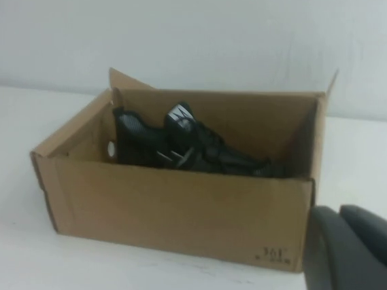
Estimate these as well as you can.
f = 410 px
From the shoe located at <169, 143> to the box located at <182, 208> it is 14.8 cm.
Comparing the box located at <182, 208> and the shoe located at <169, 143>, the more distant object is the shoe.
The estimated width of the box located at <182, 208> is 32.0 cm.
